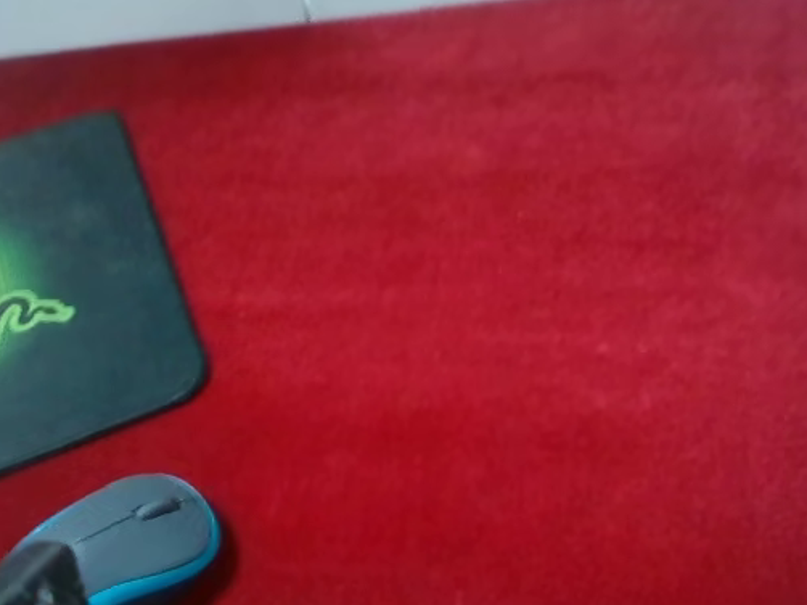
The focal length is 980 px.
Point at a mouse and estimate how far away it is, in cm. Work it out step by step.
Position in the image: (131, 543)
Edge pixels: (85, 496), (166, 599)
Size in pixels = sqrt((166 - 85)^2 + (599 - 496)^2) = 131 px
Physical size ≈ 5.6 cm
Distance from the camera = focal length * physical size / size in pixels = 980 * 5.6 / 131 = 41.9 cm
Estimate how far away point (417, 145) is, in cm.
58.2
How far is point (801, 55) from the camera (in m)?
0.595
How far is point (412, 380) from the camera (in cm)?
47.4
